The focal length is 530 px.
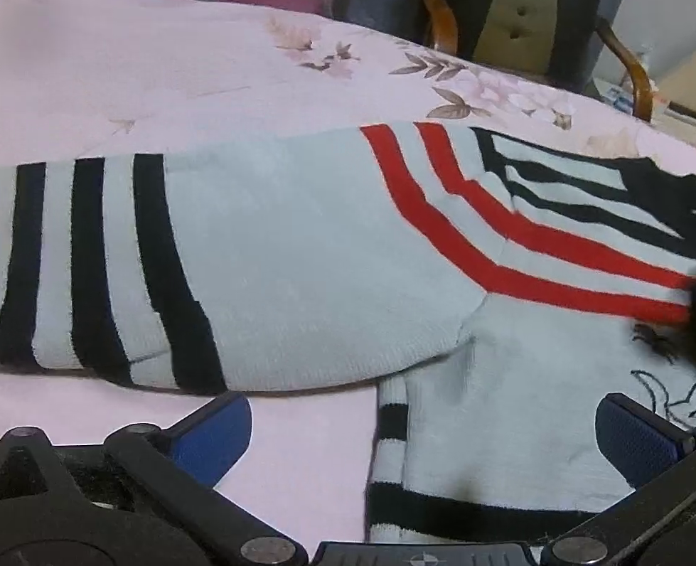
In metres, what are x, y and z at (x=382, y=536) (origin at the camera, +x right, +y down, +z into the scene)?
(0.010, 0.089, 0.174)

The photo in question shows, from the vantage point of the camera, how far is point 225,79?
0.368m

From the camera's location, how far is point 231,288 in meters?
0.240

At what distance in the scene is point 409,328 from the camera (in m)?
0.231

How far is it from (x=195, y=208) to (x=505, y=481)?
199 mm

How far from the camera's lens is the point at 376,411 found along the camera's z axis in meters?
0.212

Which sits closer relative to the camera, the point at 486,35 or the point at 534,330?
the point at 534,330

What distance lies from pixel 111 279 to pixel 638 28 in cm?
173.3

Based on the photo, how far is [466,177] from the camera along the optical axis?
12.80 inches

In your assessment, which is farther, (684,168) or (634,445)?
(684,168)

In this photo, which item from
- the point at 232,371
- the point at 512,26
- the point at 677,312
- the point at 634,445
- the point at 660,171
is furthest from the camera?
the point at 512,26

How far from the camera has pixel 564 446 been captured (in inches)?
8.07

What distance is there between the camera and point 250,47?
0.407m

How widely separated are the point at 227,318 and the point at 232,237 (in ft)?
0.166

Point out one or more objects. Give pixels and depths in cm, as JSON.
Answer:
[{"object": "pink bedspread", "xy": [70, 62], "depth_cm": 35.4}, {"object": "striped sweater", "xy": [297, 247], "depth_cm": 26.2}]

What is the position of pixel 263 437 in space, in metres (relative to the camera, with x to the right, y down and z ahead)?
(-0.034, 0.059, 0.199)

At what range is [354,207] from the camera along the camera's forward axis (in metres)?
0.288

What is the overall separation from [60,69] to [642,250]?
440 millimetres
